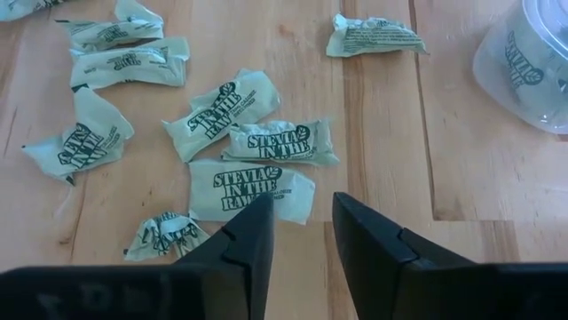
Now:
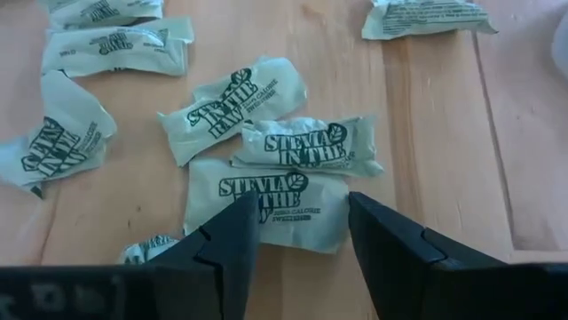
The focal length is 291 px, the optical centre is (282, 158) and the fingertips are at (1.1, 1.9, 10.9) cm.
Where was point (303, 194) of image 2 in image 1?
[278, 181]
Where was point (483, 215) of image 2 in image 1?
[413, 195]
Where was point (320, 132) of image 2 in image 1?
[290, 132]
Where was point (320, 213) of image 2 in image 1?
[291, 193]
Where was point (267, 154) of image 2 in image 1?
[250, 149]
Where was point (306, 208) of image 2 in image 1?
[281, 190]
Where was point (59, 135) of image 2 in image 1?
[86, 136]
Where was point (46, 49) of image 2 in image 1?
[74, 68]
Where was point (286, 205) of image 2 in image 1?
[266, 191]
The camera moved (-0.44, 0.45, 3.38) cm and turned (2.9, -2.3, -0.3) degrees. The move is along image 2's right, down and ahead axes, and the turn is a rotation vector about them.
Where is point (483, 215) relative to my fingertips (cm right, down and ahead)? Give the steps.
Match in image 1: (413, 195)
Lens distortion: small
Corrected for the turn = (413, 195) rotated by (-2.9, 2.3, 0.3) degrees = (428, 212)
Disparity in x = 428 - 483 = -55 px
Pixels from centre = 428 - 282 = 146 px
Depth = (focal length * move right - pixels from centre * move ahead) / disparity = (291 * (-0.44) - 146 * 3.38) / (-55) = (-128.04 - 493.48) / (-55) = -621.52 / (-55) = 11.3 cm
Right of the camera = (x - centre x) * depth / focal length = (483 - 282) * 11.3 / 291 = 7.8 cm
Down from the camera = (y - centre y) * depth / focal length = (215 - 158) * 11.3 / 291 = 2.2 cm
Offset = (right, down, depth) - fingertips = (7.8, 2.2, 11.3) - (1.1, 1.9, 10.9) = (6.7, 0.3, 0.4) cm
Would the fingertips close on that exact spot? no
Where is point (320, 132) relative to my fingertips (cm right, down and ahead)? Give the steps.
Match in image 1: (290, 132)
Lens distortion: small
Corrected for the turn = (290, 132) rotated by (-2.9, 2.3, 0.3) degrees = (302, 147)
Disparity in x = 302 - 320 = -18 px
Pixels from centre = 302 - 282 = 20 px
Depth = (focal length * move right - pixels from centre * move ahead) / disparity = (291 * (-0.44) - 20 * 3.38) / (-18) = (-128.04 - 67.6) / (-18) = -195.64 / (-18) = 10.9 cm
Right of the camera = (x - centre x) * depth / focal length = (320 - 282) * 10.9 / 291 = 1.4 cm
Down from the camera = (y - centre y) * depth / focal length = (132 - 158) * 10.9 / 291 = -1.0 cm
Offset = (right, down, depth) - fingertips = (1.4, -1.0, 10.9) - (1.1, 1.9, 10.9) = (0.3, -2.9, 0.0) cm
Would the fingertips close on that exact spot? no
